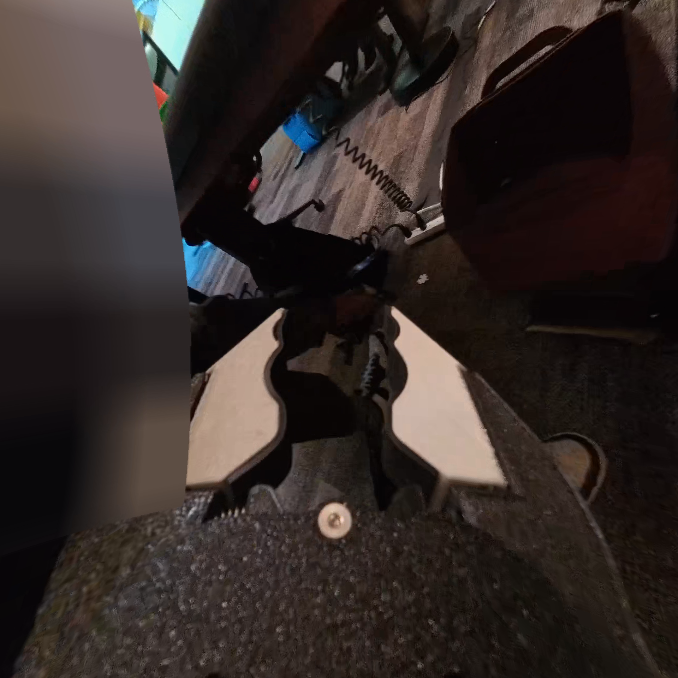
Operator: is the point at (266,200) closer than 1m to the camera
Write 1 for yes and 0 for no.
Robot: 0
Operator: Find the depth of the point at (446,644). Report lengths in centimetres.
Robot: approx. 3.8cm
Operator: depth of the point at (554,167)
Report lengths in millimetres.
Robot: approx. 763mm
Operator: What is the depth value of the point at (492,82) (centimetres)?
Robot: approx. 65.1cm
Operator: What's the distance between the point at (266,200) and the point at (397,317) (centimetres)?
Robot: approx. 341.7cm
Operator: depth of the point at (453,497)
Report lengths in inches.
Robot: approx. 2.4in
